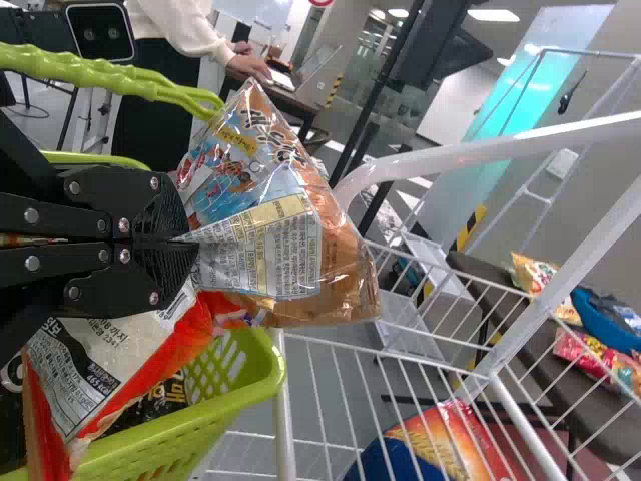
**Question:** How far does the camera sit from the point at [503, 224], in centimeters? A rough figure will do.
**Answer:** 171cm

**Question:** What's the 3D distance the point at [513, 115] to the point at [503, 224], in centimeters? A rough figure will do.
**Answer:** 69cm

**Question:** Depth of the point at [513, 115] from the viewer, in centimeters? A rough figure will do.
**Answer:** 204cm

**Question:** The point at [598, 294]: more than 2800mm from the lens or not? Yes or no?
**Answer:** No

